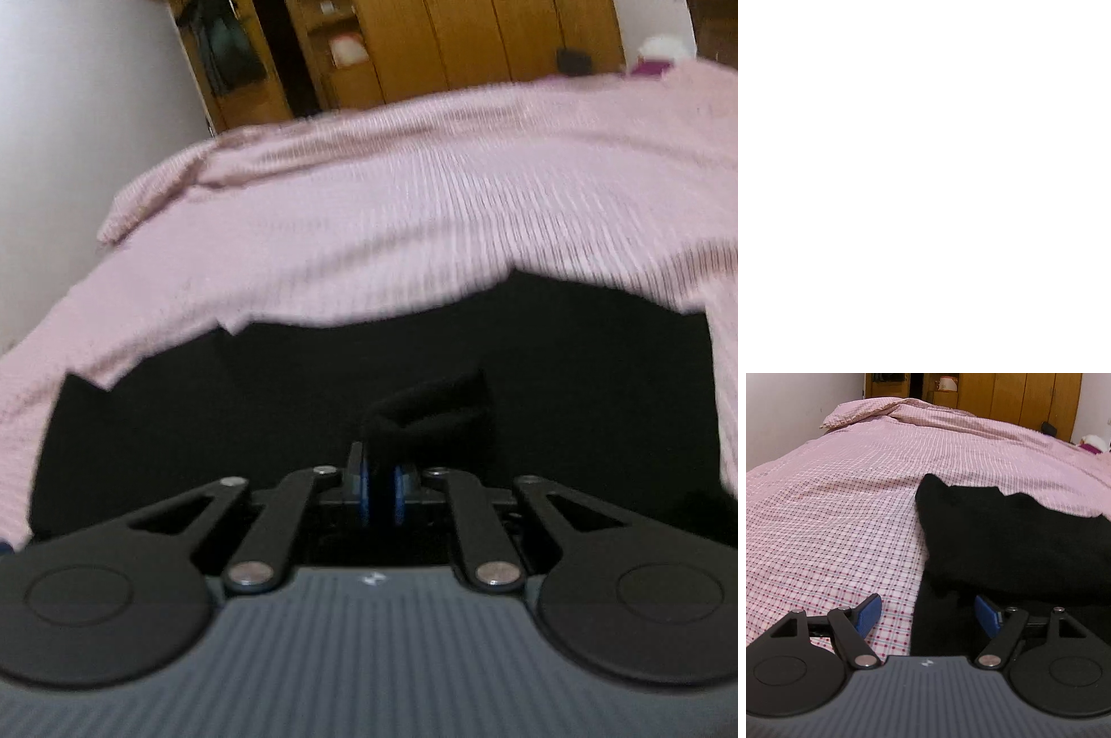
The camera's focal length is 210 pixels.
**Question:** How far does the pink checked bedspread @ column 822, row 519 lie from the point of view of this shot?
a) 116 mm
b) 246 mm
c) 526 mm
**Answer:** b

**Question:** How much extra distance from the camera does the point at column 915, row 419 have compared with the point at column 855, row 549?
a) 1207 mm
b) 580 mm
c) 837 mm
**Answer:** b

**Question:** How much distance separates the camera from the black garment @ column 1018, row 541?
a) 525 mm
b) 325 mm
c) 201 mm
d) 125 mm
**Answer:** c

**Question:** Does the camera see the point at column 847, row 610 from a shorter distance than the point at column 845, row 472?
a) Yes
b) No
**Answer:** a

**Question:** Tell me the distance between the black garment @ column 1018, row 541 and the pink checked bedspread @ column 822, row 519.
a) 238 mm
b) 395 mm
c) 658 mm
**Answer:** a

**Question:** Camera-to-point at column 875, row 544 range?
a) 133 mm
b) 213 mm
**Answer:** b

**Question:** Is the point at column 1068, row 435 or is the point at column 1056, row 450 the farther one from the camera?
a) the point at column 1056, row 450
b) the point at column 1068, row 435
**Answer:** b

